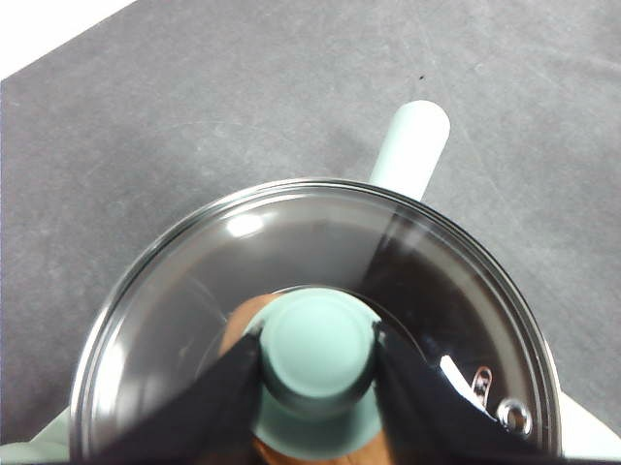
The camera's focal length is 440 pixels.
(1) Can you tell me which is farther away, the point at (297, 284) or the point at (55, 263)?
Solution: the point at (55, 263)
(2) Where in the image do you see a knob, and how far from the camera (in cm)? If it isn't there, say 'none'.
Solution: (317, 347), 11 centimeters
